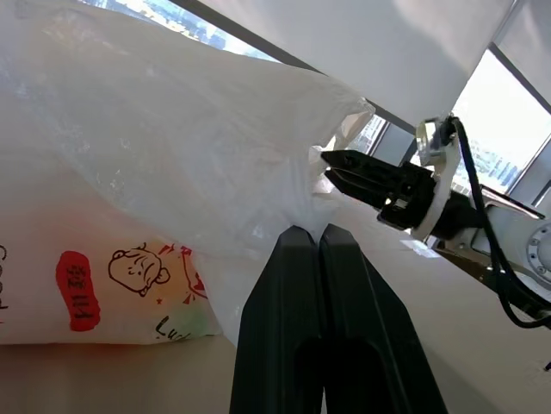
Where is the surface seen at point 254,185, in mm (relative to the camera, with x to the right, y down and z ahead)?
(-7, -7, 111)

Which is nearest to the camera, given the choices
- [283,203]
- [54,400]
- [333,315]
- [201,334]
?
[333,315]

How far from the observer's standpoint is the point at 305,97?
0.146 m

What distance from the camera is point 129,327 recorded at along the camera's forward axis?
0.181 metres

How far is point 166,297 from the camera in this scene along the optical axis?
190mm

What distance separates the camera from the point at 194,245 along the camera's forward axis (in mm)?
121

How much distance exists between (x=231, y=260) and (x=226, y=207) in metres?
0.019

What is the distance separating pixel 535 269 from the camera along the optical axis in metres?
0.263

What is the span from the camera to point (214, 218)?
115 mm

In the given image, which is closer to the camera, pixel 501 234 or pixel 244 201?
pixel 244 201

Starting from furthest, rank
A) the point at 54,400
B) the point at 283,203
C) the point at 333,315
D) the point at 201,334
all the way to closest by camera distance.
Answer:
the point at 201,334, the point at 54,400, the point at 283,203, the point at 333,315

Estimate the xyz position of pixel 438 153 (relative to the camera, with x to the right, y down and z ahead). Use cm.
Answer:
(13.2, -4.4, 27.4)

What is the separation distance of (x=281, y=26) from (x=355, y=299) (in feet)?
3.019

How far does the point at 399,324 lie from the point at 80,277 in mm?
158

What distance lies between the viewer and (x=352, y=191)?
0.303 m

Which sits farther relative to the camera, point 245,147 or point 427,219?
point 427,219

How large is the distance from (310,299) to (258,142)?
0.070 m

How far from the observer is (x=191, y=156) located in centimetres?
12.0

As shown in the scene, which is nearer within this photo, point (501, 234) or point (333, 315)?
point (333, 315)

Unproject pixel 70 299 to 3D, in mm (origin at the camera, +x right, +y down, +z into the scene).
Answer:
(-100, 45, 162)

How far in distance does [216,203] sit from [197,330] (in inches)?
4.80

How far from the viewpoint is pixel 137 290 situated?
0.181 m
